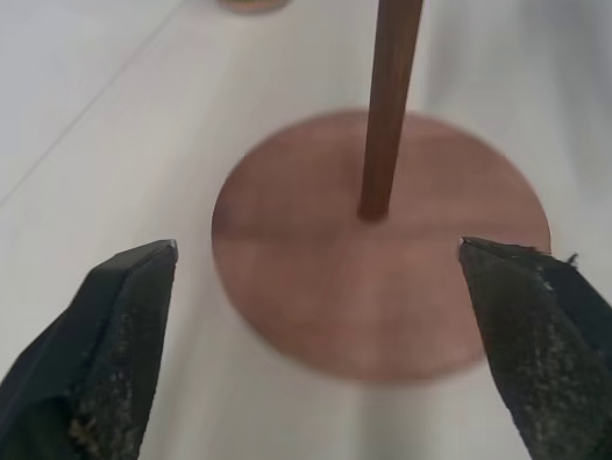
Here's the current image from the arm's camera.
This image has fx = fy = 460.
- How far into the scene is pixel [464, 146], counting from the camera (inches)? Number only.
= 9
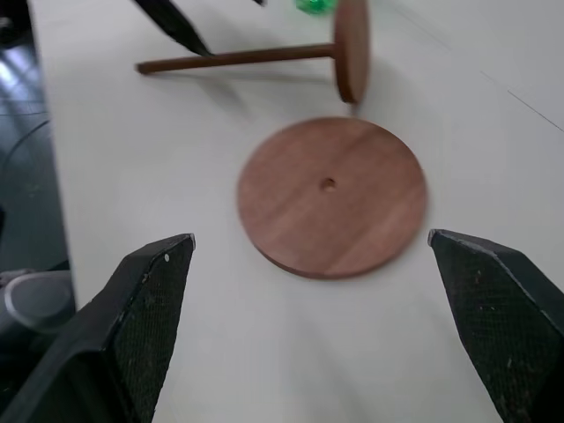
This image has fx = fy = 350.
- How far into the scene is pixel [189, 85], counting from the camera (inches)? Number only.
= 14
